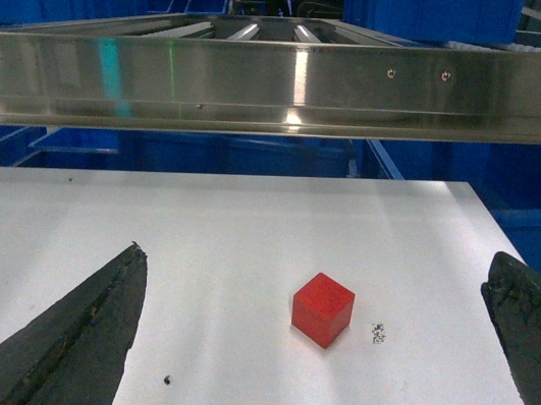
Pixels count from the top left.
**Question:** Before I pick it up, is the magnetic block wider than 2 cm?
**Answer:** yes

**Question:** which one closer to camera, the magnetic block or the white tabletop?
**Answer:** The magnetic block is closer to the camera.

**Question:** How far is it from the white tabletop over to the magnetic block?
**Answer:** Roughly 16.6 cm.

